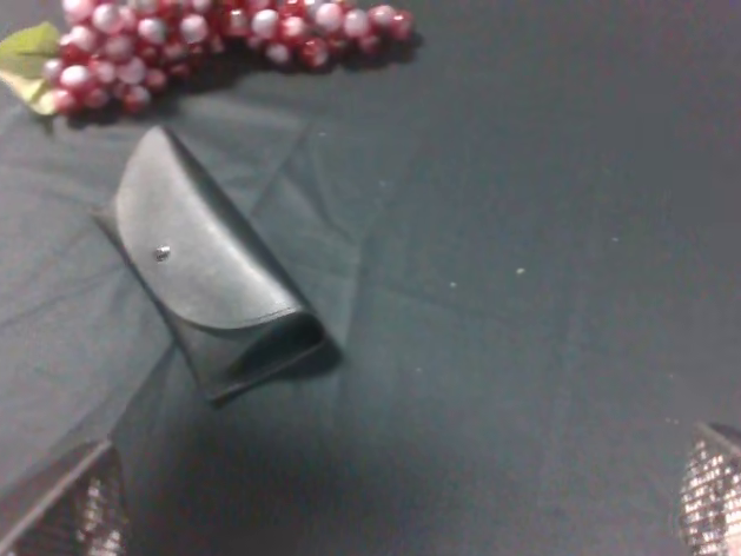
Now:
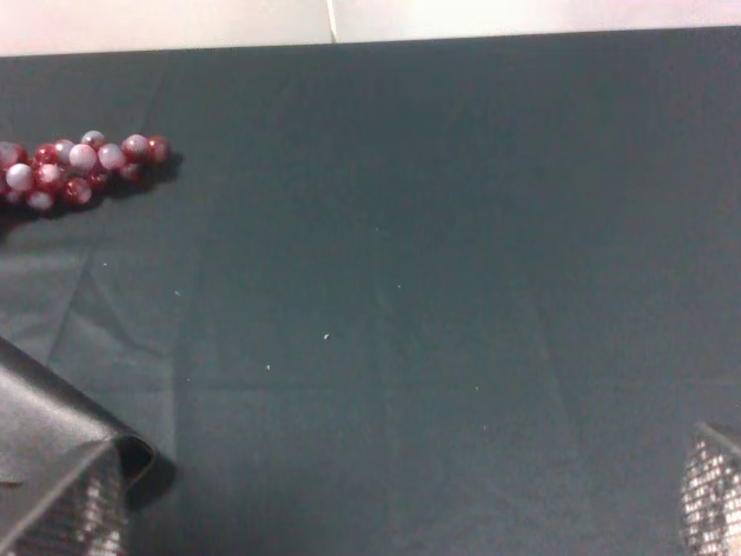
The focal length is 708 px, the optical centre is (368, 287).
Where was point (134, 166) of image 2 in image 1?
[375, 39]
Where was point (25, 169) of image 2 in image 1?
[273, 16]
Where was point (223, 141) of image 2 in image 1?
[467, 32]
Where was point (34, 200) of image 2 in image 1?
[273, 51]
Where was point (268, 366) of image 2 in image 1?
[452, 284]
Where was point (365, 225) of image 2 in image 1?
[596, 162]
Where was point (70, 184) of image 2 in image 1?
[309, 42]
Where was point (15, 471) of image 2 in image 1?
[202, 314]
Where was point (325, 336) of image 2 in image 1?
[518, 270]
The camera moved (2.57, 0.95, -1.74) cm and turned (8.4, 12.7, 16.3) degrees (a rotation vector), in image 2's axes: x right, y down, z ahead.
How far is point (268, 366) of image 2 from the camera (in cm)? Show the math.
In image 1: (452, 284)
Lens distortion: small
Without the rotation = (452, 284) rotated by (-8.4, -12.7, -16.3) degrees = (307, 386)
Shift in x = 307 - 268 = 39 px
Pixels from centre = 307 - 368 = -61 px
Depth = (focal length × move right - pixels from centre × move ahead) / shift = (708 × 2.57 - (-61) × (-1.74)) / 39 = (1819.56 - 106.14) / 39 = 1713.42 / 39 = 43.9 cm
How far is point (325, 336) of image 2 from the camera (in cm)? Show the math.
In image 1: (518, 270)
Lens distortion: small
Without the rotation = (518, 270) rotated by (-8.4, -12.7, -16.3) degrees = (365, 354)
Shift in x = 365 - 325 = 40 px
Pixels from centre = 365 - 368 = -3 px
Depth = (focal length × move right - pixels from centre × move ahead) / shift = (708 × 2.57 - (-3) × (-1.74)) / 40 = (1819.56 - 5.22) / 40 = 1814.34 / 40 = 45.4 cm
